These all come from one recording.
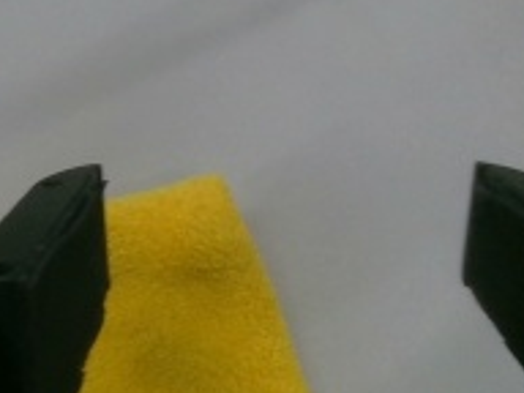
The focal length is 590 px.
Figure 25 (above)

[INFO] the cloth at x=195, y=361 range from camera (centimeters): 15.5
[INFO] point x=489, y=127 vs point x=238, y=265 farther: point x=489, y=127
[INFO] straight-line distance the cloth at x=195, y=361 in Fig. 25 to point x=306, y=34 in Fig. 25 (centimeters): 12.3
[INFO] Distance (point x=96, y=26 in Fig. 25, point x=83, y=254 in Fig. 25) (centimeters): 14.6
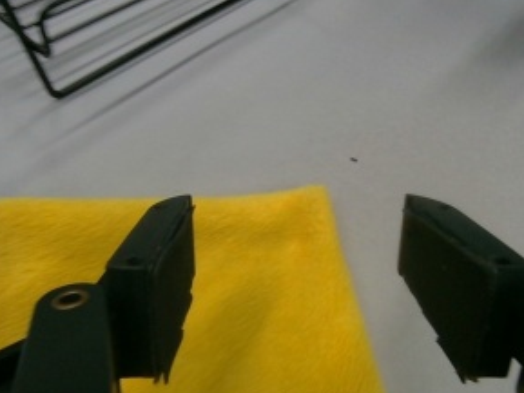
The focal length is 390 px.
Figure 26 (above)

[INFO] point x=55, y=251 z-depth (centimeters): 16.6
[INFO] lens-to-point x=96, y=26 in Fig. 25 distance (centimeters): 20.9
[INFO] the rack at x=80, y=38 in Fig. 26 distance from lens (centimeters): 24.9
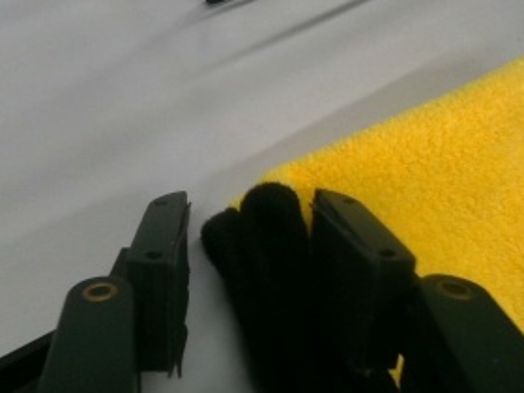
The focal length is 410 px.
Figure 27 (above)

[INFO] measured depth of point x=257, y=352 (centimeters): 9.6
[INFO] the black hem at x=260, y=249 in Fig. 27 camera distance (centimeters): 9.3
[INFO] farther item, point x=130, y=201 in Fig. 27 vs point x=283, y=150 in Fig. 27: point x=283, y=150 in Fig. 27
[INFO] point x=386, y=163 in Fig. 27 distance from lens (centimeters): 11.1
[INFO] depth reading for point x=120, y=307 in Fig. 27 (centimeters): 6.0
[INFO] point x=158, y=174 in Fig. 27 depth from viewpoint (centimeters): 12.0
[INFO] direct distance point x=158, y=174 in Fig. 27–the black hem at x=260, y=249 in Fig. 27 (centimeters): 4.5
